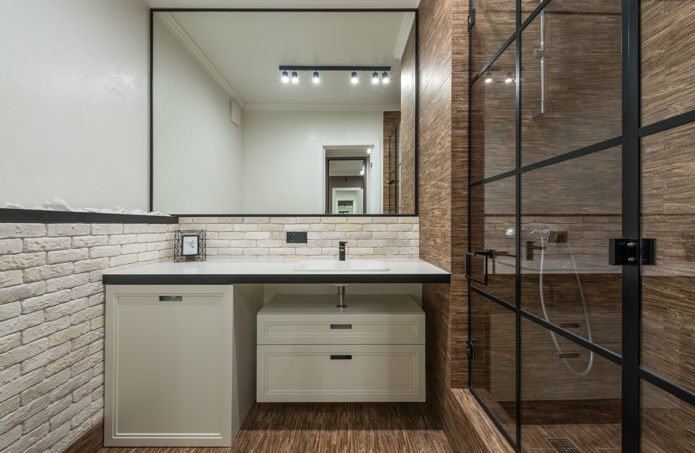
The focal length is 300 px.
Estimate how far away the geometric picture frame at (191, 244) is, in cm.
203.1
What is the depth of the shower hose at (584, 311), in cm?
74.4
